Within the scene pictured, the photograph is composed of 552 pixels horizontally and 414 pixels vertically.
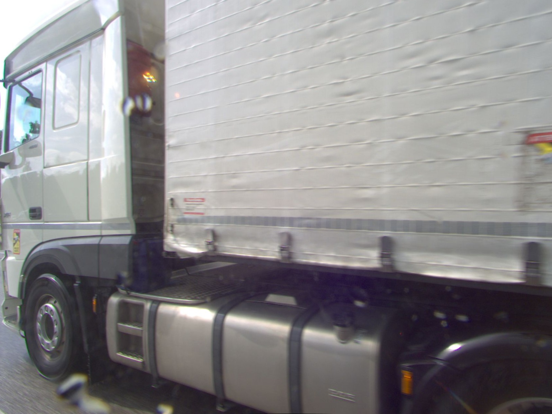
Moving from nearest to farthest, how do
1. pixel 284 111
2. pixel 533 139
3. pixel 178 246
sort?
1. pixel 533 139
2. pixel 284 111
3. pixel 178 246

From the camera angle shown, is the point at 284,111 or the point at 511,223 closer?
the point at 511,223

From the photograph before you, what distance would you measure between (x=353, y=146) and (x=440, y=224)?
0.51m

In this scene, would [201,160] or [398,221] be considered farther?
[201,160]

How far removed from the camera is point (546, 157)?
3.68ft

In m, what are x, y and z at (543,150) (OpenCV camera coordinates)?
(0.94, -0.19, 1.16)

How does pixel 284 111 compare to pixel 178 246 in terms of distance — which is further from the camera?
pixel 178 246

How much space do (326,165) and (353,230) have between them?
329mm

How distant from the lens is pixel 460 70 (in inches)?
49.2

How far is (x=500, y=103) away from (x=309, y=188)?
2.70 ft

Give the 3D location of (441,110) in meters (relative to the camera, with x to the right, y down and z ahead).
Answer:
(0.63, -0.35, 1.27)

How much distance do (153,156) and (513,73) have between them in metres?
2.39

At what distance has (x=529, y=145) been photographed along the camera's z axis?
1179mm

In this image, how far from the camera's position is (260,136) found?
196 centimetres

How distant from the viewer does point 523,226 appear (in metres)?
1.34

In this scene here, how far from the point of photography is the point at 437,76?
1.33 meters

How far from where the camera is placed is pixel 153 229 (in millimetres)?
2434

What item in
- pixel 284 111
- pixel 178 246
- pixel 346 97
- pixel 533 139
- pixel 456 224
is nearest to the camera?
pixel 533 139

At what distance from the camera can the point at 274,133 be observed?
189 centimetres

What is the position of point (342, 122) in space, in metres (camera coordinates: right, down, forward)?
(0.30, -0.37, 1.54)

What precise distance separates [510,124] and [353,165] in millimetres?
588

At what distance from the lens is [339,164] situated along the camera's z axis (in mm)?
1594

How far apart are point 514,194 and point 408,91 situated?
574 millimetres
